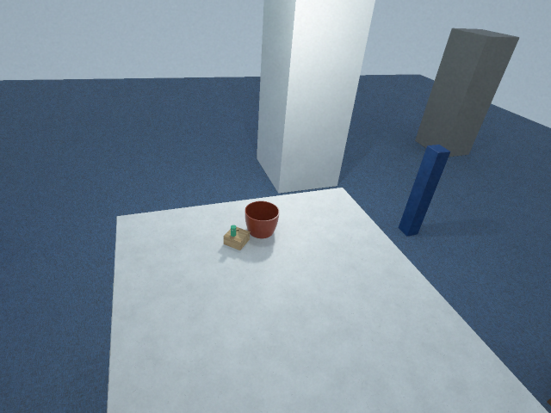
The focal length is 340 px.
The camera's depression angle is 35°.
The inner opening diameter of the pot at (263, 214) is 11 centimetres.
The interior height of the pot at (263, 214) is 8 centimetres.
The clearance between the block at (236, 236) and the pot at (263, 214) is 1 centimetre.
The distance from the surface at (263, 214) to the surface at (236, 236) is 16 centimetres.
